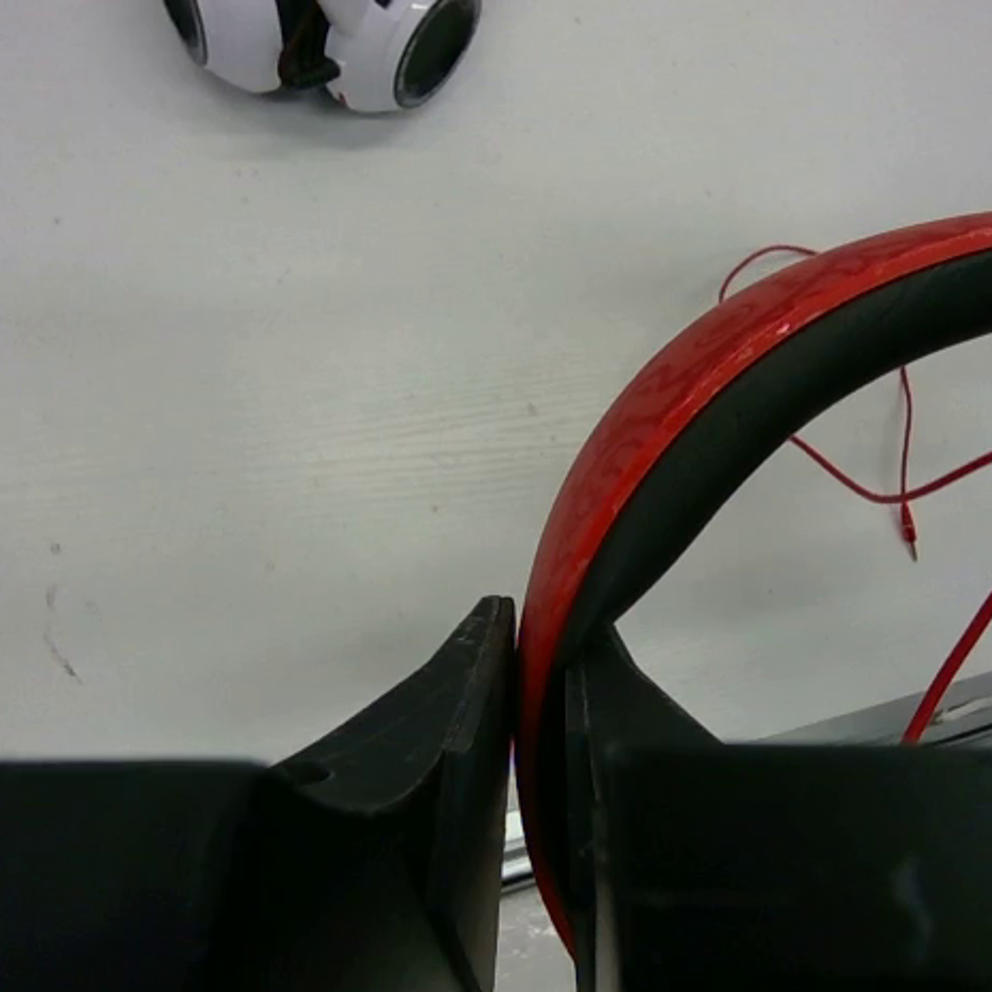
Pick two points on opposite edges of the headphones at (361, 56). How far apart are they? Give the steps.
Physical span ≈ 12.7 cm
Opposite edges: (193, 56), (461, 56)
Apparent span = 461 − 193 = 268 px
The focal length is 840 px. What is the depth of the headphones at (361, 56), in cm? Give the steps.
Depth = focal length × physical span / apparent span = 840 × 12.7 / 268 = 39.8 cm
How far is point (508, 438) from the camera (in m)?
0.453
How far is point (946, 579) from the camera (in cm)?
54.9
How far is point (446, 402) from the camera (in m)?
0.443
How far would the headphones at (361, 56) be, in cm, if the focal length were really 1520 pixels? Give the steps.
Depth = focal length × physical span / apparent span = 1520 × 12.7 / 268 = 72.0 cm
